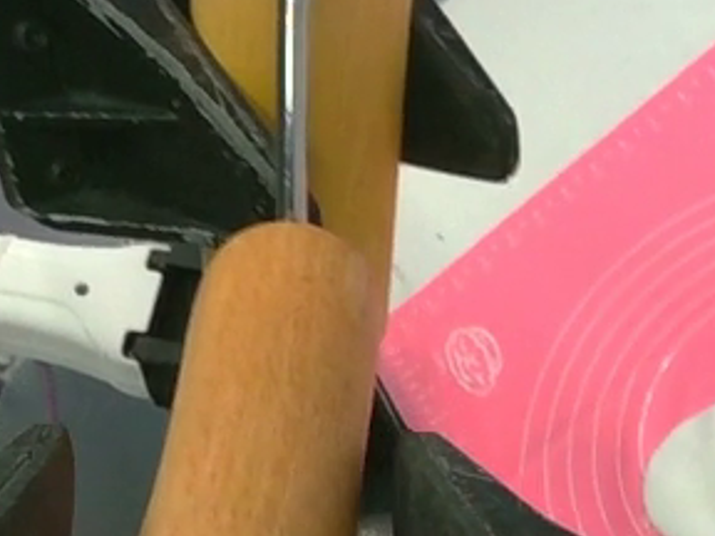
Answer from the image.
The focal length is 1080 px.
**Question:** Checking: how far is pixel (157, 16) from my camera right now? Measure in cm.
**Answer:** 19.3 centimeters

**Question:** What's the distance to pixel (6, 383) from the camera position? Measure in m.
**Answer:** 0.820 meters

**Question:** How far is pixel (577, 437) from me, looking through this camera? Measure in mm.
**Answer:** 529 millimeters

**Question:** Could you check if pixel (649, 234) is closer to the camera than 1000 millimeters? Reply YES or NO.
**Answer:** YES

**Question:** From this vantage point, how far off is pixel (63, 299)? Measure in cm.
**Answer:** 51.4 centimeters

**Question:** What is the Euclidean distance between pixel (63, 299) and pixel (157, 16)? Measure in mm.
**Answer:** 344 millimeters

